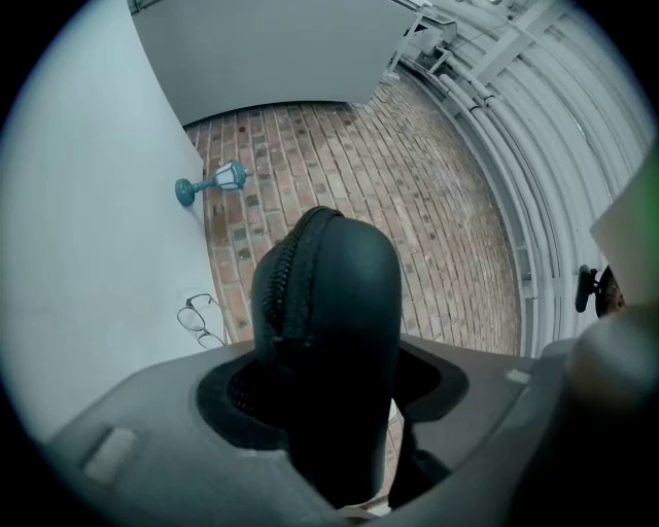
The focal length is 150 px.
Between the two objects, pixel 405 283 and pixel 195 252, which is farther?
pixel 405 283

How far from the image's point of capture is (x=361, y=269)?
0.068 m

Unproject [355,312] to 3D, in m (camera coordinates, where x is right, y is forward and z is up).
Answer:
(0.010, 0.065, -0.024)

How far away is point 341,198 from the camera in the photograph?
0.527m

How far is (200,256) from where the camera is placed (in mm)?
351

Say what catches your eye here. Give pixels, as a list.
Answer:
- black oval zipped glasses case [330,309]

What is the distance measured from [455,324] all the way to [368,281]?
792mm

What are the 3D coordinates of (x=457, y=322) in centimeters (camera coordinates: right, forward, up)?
(57.6, 56.7, -30.1)

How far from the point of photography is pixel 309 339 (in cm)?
6.3

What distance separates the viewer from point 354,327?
0.064m

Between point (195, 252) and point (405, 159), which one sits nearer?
point (195, 252)

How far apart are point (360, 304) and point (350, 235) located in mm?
33

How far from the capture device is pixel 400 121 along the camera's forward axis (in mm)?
699

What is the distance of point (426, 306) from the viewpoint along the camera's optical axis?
0.540 metres

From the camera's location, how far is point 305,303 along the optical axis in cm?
6.5

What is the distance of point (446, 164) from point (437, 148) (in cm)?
11.8

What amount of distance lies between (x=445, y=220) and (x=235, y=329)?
0.940 m

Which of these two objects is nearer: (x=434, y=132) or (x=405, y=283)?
(x=405, y=283)
